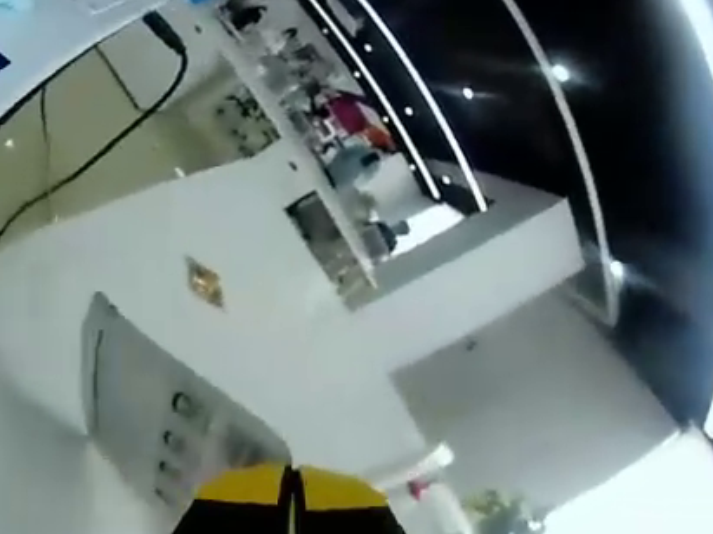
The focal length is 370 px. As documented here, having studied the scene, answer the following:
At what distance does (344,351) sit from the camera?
915 millimetres

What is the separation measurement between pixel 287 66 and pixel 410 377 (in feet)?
13.897

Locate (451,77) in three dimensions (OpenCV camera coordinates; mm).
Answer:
(1177, -2196, 3773)

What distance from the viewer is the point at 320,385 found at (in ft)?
2.096

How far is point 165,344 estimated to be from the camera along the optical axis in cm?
31.5

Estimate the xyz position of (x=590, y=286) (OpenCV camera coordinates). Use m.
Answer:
(2.356, 0.134, 3.127)

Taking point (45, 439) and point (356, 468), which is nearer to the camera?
point (45, 439)

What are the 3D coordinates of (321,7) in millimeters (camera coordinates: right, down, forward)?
(-349, -4168, 4804)

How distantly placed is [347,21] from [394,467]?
6.081 meters

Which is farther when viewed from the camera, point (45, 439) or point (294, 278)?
point (294, 278)

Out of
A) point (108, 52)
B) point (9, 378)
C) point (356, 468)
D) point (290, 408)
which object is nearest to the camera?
point (9, 378)

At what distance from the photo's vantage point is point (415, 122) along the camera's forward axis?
5525mm

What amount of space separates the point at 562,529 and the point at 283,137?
317.3cm

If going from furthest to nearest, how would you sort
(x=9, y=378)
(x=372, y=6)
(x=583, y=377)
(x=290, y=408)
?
1. (x=372, y=6)
2. (x=583, y=377)
3. (x=290, y=408)
4. (x=9, y=378)

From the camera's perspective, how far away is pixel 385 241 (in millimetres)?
4067

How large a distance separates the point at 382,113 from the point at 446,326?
4.164 meters

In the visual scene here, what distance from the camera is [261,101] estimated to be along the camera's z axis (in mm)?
2317

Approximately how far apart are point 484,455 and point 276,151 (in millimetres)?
2693

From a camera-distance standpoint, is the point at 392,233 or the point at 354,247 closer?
the point at 354,247

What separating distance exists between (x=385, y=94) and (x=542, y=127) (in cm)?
326.1

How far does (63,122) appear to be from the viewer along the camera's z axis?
1288 millimetres

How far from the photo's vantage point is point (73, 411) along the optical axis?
0.589 feet

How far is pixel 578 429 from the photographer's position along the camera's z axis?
2295 millimetres
